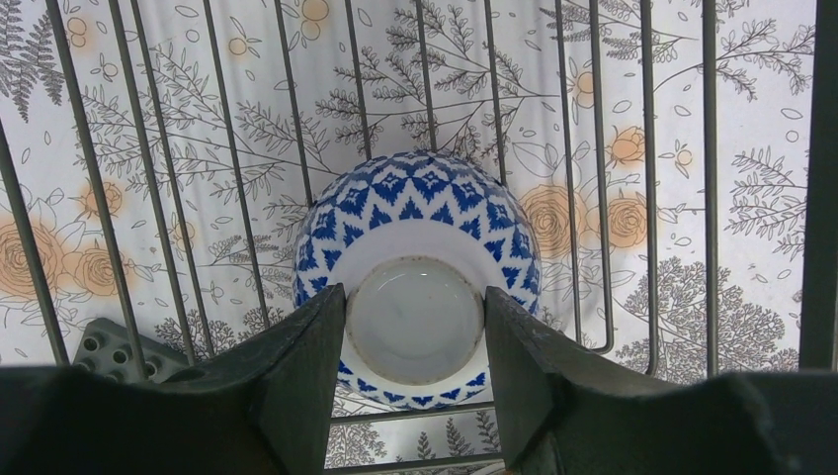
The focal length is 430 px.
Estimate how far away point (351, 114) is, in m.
0.213
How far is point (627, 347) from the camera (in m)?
0.234
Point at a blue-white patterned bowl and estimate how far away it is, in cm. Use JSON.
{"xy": [414, 208], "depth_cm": 15.6}
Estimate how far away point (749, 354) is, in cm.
23.5
